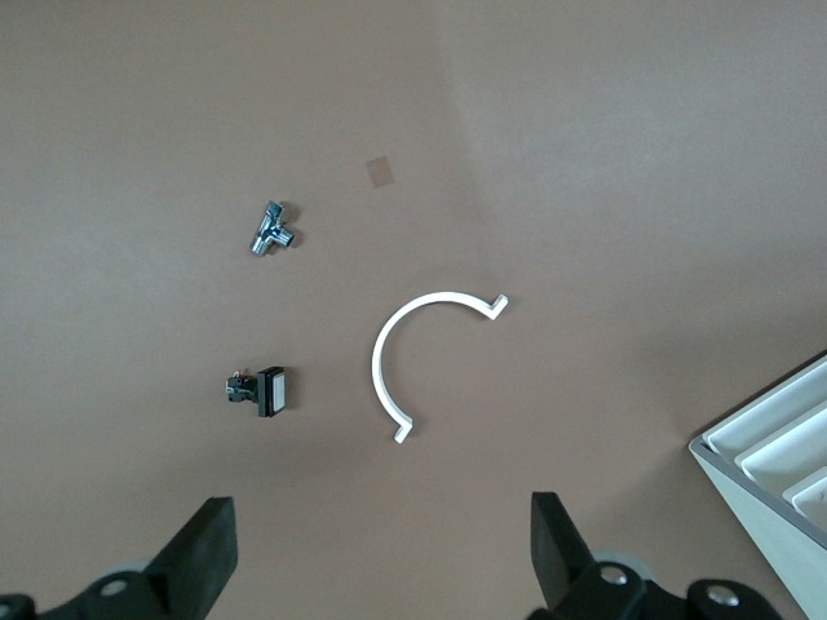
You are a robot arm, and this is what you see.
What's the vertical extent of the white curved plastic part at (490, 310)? ~2.2 centimetres
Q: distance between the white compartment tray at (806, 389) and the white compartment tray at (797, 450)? ~9.3 centimetres
